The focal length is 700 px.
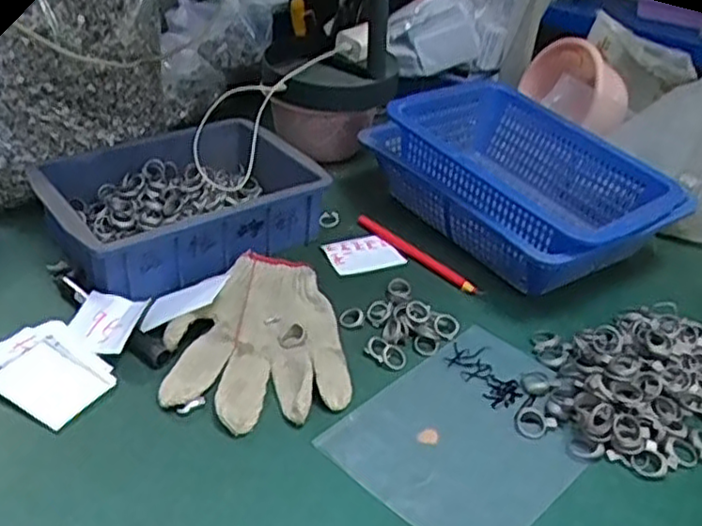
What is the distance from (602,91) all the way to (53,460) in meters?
0.79

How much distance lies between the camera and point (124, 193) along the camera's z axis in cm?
71.4

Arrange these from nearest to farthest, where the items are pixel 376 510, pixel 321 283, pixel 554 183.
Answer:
1. pixel 376 510
2. pixel 321 283
3. pixel 554 183

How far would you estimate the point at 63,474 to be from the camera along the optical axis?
46.4 centimetres

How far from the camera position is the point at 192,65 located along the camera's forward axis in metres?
0.96

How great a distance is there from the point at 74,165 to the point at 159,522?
41.7cm

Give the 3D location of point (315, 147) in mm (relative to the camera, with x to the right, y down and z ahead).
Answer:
(-45, -144, 872)

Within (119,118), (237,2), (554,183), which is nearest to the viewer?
(119,118)

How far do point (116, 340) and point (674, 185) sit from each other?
0.57 meters

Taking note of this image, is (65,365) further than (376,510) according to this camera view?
Yes

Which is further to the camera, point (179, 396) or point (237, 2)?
point (237, 2)

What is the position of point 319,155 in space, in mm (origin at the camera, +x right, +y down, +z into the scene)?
(-39, -136, 879)

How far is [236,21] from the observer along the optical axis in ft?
3.36

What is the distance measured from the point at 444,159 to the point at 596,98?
1.187ft

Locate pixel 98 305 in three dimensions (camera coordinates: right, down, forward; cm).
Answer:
(-21.5, 3.6, 59.5)

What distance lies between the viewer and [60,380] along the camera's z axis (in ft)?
1.74

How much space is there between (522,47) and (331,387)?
2.253 feet

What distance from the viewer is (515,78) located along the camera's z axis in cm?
106.9

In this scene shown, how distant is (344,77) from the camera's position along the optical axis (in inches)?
33.10

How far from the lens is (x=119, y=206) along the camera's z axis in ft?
2.28

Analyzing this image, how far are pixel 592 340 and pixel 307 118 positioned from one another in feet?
1.41

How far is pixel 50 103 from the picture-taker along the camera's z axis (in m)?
0.69

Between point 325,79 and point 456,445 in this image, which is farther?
point 325,79
